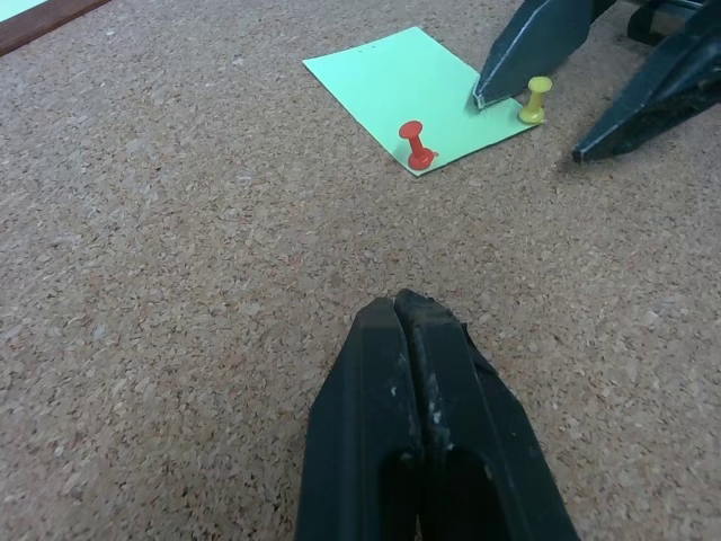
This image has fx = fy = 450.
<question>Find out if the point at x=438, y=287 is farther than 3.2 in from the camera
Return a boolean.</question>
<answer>true</answer>
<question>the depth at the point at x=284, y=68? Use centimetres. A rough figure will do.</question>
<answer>I'd say 16 cm.</answer>
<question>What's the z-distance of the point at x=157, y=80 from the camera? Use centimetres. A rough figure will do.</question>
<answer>Estimated at 16 cm.</answer>
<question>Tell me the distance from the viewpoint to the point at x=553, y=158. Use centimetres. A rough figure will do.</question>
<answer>Close to 14 cm.</answer>
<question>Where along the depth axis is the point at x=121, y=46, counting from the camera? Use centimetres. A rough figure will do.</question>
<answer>Looks like 17 cm.</answer>
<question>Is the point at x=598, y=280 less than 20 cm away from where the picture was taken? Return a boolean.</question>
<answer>true</answer>
